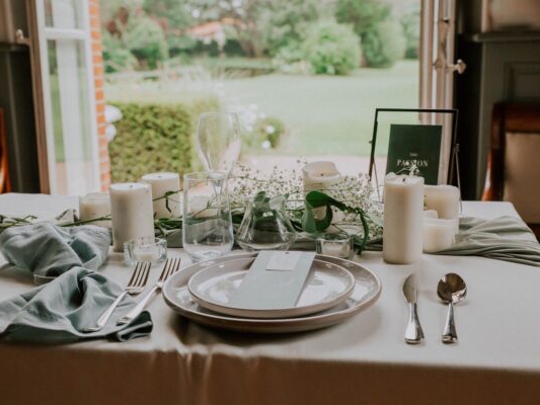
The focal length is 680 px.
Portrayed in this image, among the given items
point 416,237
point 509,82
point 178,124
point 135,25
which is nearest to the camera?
point 416,237

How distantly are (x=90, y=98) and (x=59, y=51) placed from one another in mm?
393

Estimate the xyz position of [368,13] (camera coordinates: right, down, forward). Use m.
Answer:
(1.60, -3.07, 11.03)

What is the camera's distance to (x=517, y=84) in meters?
2.95

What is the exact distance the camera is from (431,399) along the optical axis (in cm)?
85

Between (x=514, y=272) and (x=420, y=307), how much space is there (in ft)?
0.84

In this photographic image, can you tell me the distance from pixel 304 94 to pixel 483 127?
7.35 metres

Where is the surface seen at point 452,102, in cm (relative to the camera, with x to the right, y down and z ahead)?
(82, -45, 305)

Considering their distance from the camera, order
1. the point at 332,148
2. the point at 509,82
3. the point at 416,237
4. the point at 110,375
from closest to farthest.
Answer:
the point at 110,375, the point at 416,237, the point at 509,82, the point at 332,148

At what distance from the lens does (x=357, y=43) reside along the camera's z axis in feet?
35.5

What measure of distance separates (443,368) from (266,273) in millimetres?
349

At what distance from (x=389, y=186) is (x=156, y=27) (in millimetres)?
10283

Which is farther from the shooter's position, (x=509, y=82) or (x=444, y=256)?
(x=509, y=82)

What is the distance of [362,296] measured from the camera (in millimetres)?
1035

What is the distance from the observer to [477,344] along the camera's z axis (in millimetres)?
893

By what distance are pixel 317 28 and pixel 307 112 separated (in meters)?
1.86

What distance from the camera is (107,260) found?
4.35ft

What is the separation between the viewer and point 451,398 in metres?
0.84

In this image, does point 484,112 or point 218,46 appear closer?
point 484,112

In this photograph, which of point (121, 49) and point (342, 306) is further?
point (121, 49)

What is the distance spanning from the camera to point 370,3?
36.0 ft

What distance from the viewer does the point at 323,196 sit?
52.2 inches

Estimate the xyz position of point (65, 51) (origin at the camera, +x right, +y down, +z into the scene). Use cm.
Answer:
(-109, -81, 362)
